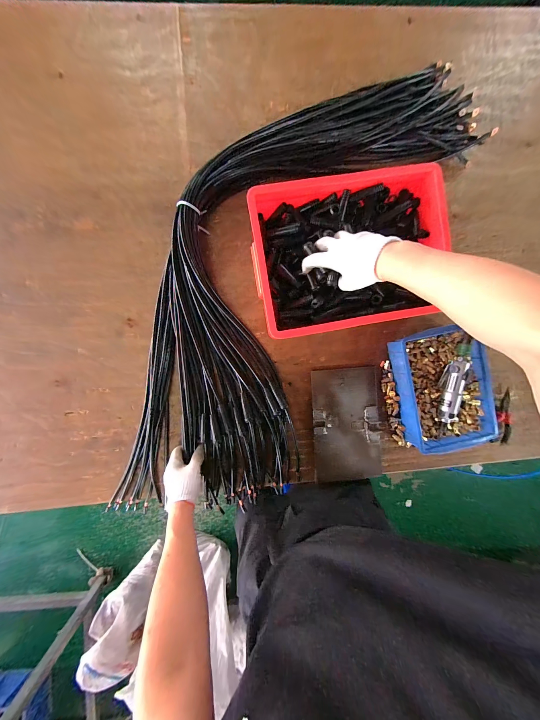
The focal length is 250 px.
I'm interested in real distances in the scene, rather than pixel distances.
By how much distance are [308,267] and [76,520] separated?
2004 millimetres

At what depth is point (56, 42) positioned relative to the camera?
553 mm

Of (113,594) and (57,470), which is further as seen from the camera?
(113,594)

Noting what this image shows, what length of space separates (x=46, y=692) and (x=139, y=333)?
2279 millimetres

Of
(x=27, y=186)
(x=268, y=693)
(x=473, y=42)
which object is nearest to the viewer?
(x=268, y=693)

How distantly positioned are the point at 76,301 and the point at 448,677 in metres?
0.830

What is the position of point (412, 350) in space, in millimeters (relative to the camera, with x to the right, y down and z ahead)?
(369, -24, 637)

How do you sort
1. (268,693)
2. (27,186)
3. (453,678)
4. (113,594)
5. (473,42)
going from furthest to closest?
(113,594), (473,42), (27,186), (268,693), (453,678)

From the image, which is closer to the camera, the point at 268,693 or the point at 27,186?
the point at 268,693

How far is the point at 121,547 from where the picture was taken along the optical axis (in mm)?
1438

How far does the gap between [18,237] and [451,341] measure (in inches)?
42.61

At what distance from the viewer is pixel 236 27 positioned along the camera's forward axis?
593 millimetres

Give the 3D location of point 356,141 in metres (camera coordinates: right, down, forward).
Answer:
(0.212, -0.532, 0.600)

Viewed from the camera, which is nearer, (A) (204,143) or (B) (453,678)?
(B) (453,678)

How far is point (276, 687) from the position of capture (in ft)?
0.722

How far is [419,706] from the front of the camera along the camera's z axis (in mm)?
168

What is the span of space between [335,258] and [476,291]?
9.01 inches

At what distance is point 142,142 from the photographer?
593mm

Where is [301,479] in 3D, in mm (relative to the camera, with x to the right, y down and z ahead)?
(84, 317, 653)

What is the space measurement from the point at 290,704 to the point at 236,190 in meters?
0.808

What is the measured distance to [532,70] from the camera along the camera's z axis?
65.6 centimetres

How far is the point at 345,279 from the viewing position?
18.31 inches

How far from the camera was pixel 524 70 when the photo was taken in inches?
25.70
